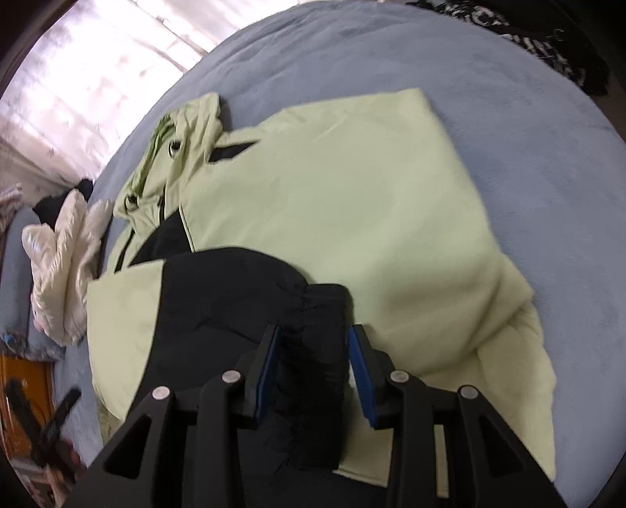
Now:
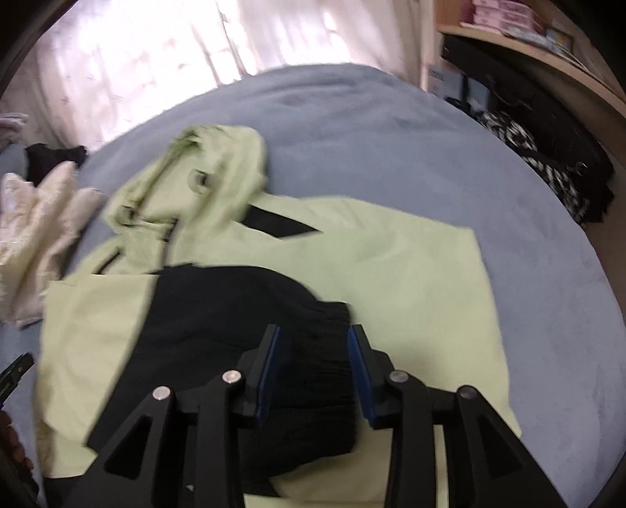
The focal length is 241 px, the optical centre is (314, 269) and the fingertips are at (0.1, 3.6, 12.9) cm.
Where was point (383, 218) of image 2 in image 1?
[325, 110]
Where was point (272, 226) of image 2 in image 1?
[231, 153]
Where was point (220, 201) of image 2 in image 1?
[191, 154]
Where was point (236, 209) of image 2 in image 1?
[203, 154]
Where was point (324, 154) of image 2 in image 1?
[275, 85]
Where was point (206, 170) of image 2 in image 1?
[177, 139]
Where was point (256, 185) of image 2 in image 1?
[216, 130]
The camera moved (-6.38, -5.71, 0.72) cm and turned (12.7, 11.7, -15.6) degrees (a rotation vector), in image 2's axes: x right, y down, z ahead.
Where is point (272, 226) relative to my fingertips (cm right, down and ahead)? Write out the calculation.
Match in image 1: (231, 153)
Lens distortion: too large to triangulate
Estimated depth ≈ 22.1 cm
Right of the camera = (x - centre x) · depth / focal length = (272 - 314) · 22.1 / 241 = -3.9 cm
Down from the camera = (y - centre y) · depth / focal length = (226 - 269) · 22.1 / 241 = -3.9 cm
From the fingertips = (right, down, depth) - fingertips = (-3.9, -3.9, 22.1) - (0.1, 3.6, 12.9) = (-4.0, -7.5, 9.2) cm
Between the fingers? no
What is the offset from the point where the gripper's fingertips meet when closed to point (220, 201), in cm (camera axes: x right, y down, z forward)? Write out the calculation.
Match in image 1: (191, 154)
Lens distortion: too large to triangulate
Estimated depth ≈ 23.5 cm
Right of the camera ≈ -9.9 cm
Down from the camera ≈ -7.3 cm
From the fingertips = (right, down, depth) - fingertips = (-9.9, -7.3, 23.5) - (0.1, 3.6, 12.9) = (-10.0, -10.9, 10.6) cm
Between the fingers? no
